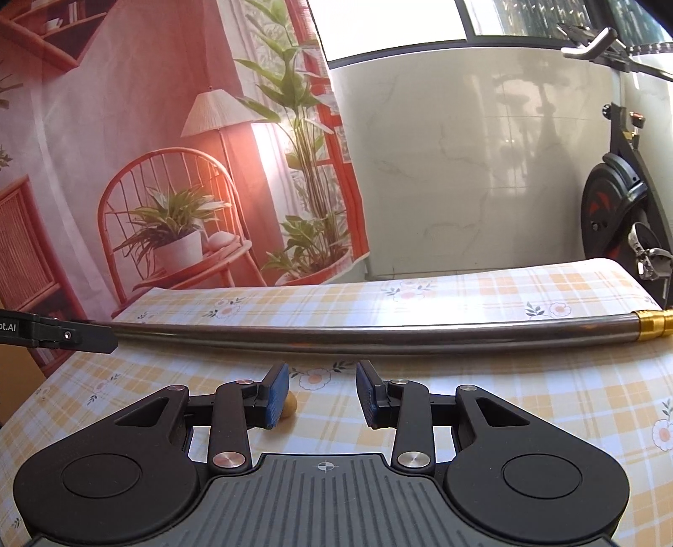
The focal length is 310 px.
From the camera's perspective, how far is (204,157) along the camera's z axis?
0.767m

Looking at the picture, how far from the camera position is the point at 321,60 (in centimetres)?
92.1

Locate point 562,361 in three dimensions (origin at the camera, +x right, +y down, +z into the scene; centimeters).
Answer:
(21.4, 5.9, 21.5)

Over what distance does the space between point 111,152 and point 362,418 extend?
2.640ft

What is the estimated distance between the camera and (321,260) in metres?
1.119

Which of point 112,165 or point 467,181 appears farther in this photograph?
point 467,181

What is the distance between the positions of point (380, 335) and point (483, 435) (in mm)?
226

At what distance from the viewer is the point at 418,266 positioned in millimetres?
1387

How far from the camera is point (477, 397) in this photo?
8.3 centimetres

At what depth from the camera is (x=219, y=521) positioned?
0.041 meters

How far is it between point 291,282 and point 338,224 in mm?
280

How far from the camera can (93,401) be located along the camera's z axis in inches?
12.94

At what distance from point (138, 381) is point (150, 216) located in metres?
0.521

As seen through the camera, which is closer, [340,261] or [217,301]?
[217,301]

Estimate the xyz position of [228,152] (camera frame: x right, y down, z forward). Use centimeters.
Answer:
(-26.8, -40.8, 81.0)

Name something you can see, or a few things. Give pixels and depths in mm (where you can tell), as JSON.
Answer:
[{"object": "printed backdrop", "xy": [168, 189], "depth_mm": 728}, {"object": "small tan fruit", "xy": [289, 406]}]

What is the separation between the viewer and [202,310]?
0.494 m

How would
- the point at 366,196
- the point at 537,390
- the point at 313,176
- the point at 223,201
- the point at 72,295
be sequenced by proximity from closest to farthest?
the point at 537,390 < the point at 72,295 < the point at 223,201 < the point at 313,176 < the point at 366,196
